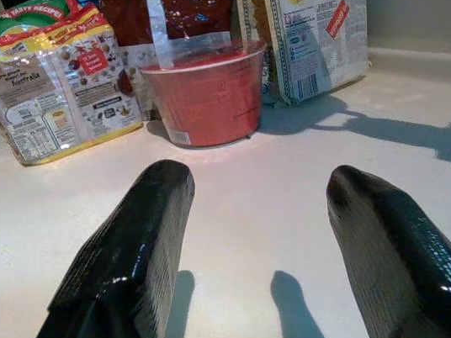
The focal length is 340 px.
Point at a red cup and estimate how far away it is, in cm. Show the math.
Location: (208, 94)
Endpoints: (161, 112), (260, 83)
Span in the image = √((260 − 161)² + (112 − 83)²) = 103 px
Real span ≈ 10.6 cm
Depth = focal length × real span / span in the image = 340 × 10.6 / 103 = 35.0 cm
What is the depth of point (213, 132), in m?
0.339
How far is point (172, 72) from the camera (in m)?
0.314
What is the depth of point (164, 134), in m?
0.398
